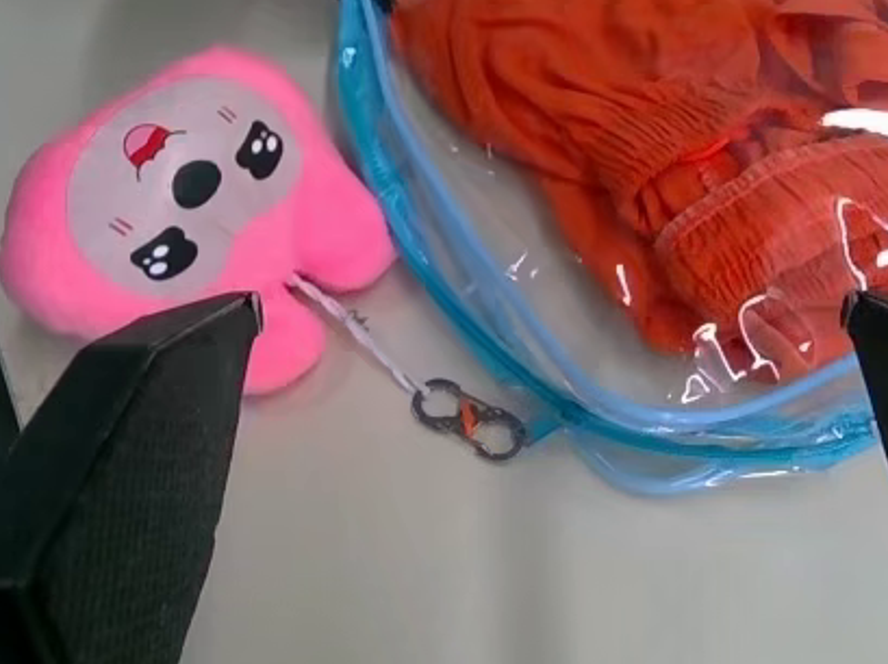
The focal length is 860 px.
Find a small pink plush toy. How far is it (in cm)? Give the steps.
Pixel: (203, 187)
Endpoints: (99, 111), (284, 385)
Apparent size = sqrt((284 - 99)^2 + (385 - 111)^2) = 331 px
Real size ≈ 9.0 cm
Depth = focal length * real size / apparent size = 860 * 9.0 / 331 = 23.4 cm
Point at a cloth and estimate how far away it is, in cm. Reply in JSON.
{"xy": [656, 50], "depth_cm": 27.2}
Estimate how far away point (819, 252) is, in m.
0.233
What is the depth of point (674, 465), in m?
0.223
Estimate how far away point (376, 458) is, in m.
0.232
